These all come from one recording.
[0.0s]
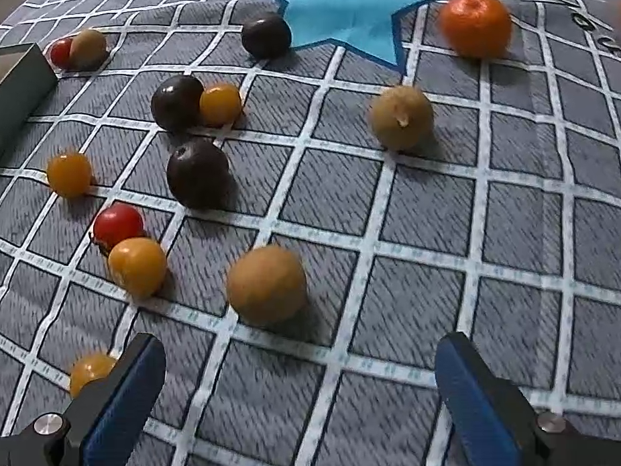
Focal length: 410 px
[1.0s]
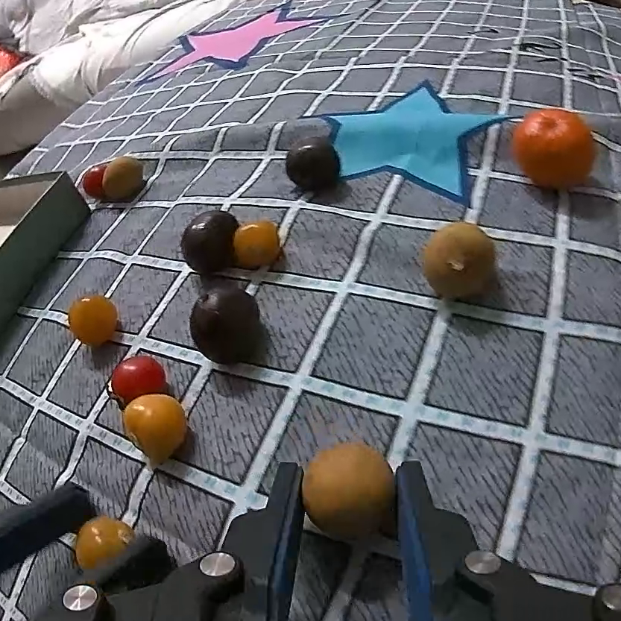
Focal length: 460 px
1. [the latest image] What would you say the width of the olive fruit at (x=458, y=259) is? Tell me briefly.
The span of the olive fruit at (x=458, y=259) from edge to edge is 2.6 cm.
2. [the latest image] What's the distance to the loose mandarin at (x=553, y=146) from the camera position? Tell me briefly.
The distance from the camera to the loose mandarin at (x=553, y=146) is 16.5 cm.
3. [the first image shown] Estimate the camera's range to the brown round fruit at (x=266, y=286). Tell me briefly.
The estimated depth of the brown round fruit at (x=266, y=286) from the camera is 12.4 cm.
